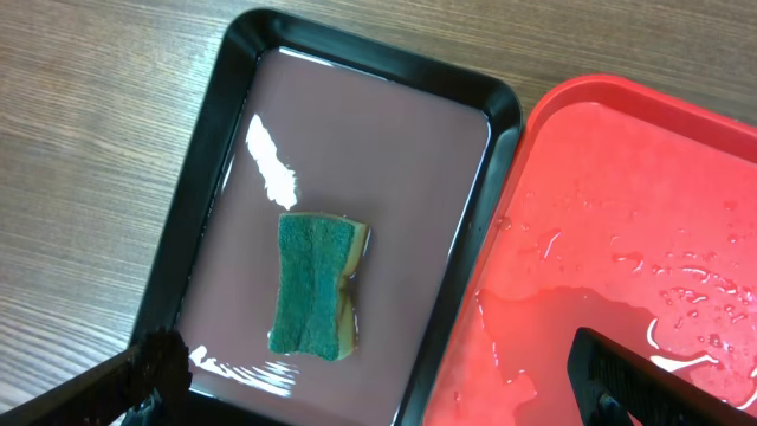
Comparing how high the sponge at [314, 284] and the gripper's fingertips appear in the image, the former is higher.
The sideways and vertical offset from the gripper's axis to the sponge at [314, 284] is 4.1 cm to the left and 7.5 cm down.
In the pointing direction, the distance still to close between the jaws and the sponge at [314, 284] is 12.8 cm.
